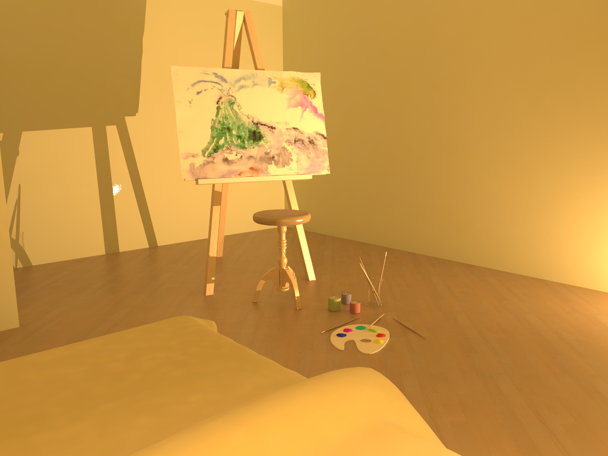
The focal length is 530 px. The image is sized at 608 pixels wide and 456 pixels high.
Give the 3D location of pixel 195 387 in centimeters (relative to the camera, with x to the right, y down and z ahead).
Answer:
(-26, 39, 127)

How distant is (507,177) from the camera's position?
3.81 meters

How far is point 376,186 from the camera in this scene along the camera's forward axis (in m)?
4.76

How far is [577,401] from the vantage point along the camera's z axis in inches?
80.3

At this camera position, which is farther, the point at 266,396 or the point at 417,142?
the point at 417,142

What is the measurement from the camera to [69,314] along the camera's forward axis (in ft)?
9.97

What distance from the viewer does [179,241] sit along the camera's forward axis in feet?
16.4

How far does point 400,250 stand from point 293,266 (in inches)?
42.9

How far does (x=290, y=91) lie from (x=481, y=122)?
1.45 metres

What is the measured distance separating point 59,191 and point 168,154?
1005 millimetres

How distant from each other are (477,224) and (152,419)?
3379 millimetres

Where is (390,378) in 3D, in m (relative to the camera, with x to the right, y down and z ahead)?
(0.37, 0.64, 2.23)

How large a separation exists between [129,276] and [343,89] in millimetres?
2563

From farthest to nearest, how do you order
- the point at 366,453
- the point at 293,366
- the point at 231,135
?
the point at 231,135 > the point at 293,366 > the point at 366,453

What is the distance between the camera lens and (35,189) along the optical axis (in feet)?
13.4

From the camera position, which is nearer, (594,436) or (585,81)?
(594,436)

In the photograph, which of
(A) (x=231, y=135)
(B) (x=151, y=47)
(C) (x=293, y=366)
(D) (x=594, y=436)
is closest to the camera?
(D) (x=594, y=436)

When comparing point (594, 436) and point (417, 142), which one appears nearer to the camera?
point (594, 436)

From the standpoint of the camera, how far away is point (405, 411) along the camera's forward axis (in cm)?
121

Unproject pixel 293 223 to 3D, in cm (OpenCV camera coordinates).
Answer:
(-6, -3, 301)

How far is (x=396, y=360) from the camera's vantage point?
7.92 feet

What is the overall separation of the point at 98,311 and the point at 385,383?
230 cm

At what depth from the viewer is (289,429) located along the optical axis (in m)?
1.03
